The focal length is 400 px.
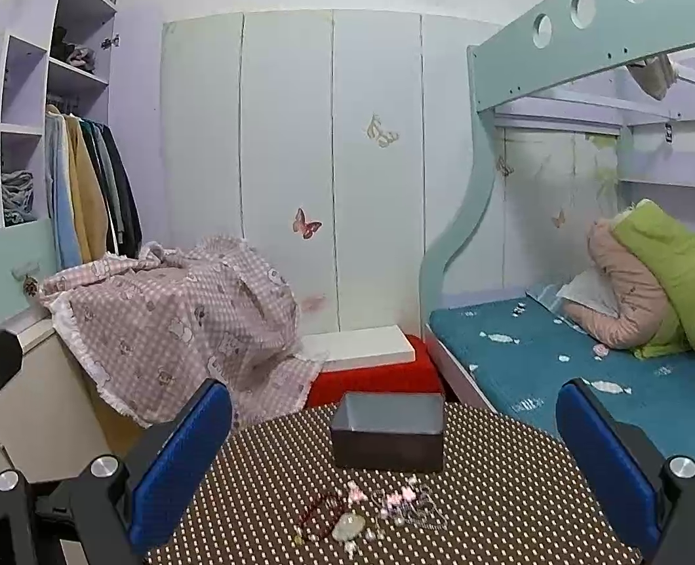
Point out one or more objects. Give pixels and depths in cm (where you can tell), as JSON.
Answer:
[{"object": "red box", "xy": [374, 385]}, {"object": "pink checked blanket", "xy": [178, 326], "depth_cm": 98.6}, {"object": "teal mattress", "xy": [689, 398], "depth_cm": 85.3}, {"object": "dark grey open box", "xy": [387, 430], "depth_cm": 47.5}]

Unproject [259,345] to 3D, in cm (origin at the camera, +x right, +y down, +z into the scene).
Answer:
(-29.6, 20.8, 132.0)

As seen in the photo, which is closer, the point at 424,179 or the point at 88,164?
the point at 88,164

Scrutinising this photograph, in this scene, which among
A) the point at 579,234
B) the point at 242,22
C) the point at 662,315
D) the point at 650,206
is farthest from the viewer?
the point at 579,234

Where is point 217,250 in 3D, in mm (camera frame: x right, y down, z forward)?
(-499, -117, 1489)

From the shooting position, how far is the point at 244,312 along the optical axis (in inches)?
51.04

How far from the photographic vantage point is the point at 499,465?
469 millimetres

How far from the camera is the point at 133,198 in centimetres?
148.9

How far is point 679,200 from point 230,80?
6.857ft

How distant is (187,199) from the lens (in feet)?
5.389

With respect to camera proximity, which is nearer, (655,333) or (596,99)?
(655,333)

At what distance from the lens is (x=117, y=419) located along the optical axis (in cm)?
109.8

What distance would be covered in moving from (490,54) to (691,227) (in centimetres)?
117.8

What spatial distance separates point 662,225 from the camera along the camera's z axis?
118.3 cm

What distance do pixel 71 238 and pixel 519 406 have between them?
4.827 feet

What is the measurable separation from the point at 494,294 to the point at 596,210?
739 millimetres

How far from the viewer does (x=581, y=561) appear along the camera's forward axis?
28.6cm

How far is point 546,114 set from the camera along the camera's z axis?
64.45 inches
